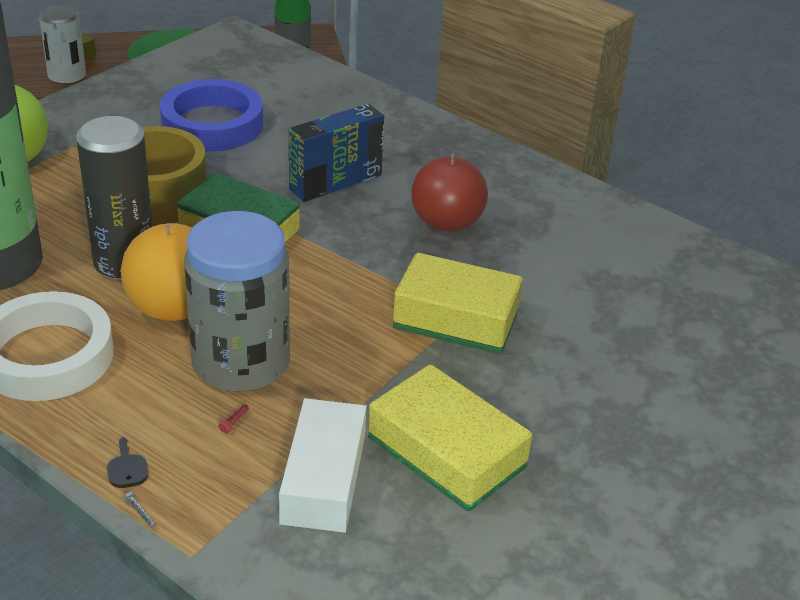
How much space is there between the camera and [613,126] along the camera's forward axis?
2.28 m

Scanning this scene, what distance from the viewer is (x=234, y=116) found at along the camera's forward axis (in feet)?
4.16

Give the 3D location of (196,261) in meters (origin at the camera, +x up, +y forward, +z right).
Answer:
(0.027, 0.878, -0.145)

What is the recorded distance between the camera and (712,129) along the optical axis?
2.62 m

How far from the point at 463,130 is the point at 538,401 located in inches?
15.97

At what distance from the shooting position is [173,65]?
1346mm

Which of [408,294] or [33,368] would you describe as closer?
[33,368]

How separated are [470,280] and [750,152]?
1.71 m

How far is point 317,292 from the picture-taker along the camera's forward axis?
1.05 m

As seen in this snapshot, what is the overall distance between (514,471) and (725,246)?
1.207 ft

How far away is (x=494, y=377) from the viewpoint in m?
0.97

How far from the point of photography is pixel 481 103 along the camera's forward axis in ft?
7.66

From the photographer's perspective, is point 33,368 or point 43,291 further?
point 43,291

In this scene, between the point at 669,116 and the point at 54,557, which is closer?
the point at 54,557

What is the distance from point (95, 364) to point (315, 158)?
304 millimetres

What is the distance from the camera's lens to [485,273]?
1015 millimetres

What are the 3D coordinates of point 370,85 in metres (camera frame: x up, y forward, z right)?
(0.233, 1.333, -0.032)
